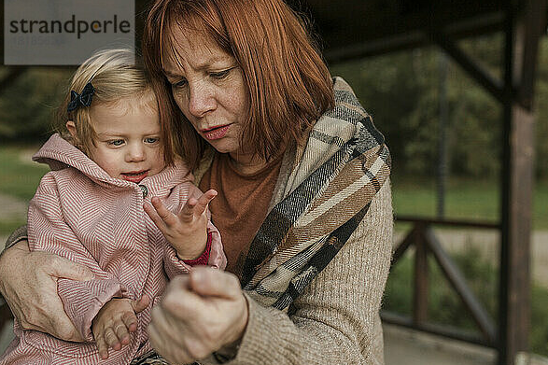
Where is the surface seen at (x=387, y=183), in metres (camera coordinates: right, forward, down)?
(0.25, 1.43, 0.00)

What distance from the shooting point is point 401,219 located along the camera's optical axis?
5.41m

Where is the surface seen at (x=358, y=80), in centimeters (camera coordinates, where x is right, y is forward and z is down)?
(195, 1519, -236)

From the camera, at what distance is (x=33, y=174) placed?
13.2 ft

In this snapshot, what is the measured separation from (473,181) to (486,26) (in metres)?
13.1

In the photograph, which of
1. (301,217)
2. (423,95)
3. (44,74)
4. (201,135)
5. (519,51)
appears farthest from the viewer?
(423,95)

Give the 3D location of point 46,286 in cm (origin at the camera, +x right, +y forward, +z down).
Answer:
(-47, 134, 21)

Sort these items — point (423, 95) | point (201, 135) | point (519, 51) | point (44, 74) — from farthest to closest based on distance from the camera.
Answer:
point (423, 95), point (44, 74), point (519, 51), point (201, 135)

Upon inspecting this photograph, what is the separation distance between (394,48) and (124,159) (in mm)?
4370

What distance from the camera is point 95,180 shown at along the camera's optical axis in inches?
58.5

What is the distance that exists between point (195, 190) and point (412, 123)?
1506 centimetres

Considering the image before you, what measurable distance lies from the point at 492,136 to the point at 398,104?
2860 mm

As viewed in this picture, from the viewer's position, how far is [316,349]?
109 cm

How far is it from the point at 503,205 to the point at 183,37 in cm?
325

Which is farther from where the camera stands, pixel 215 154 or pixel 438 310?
pixel 438 310

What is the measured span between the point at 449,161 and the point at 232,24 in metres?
16.8

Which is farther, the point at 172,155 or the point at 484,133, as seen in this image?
the point at 484,133

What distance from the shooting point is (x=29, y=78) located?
22.0ft

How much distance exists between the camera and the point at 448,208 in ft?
52.8

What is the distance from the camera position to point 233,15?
53.4 inches

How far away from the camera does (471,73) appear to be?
13.9 feet

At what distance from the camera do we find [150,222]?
1454 mm
